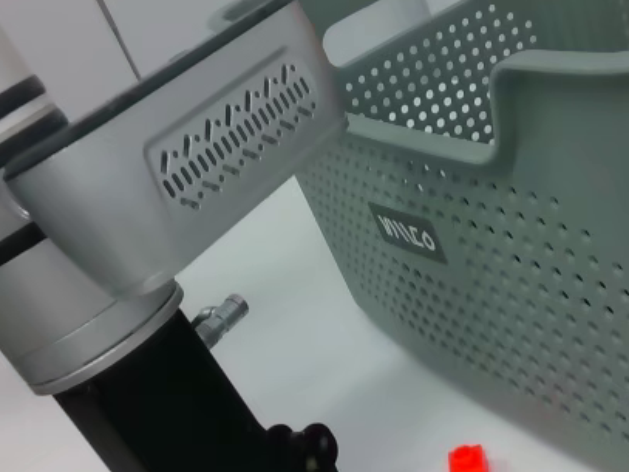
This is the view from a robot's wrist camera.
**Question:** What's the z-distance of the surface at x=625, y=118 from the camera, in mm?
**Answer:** It's about 244 mm away.

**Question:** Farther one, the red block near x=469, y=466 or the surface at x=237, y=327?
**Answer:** Looks like the surface at x=237, y=327.

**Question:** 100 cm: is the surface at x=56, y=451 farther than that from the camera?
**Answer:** No.

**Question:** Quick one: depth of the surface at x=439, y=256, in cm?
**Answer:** Its depth is about 38.4 cm.

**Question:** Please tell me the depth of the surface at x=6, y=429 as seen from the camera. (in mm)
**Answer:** The surface at x=6, y=429 sits about 612 mm away.

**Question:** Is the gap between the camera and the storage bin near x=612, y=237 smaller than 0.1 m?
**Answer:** No.

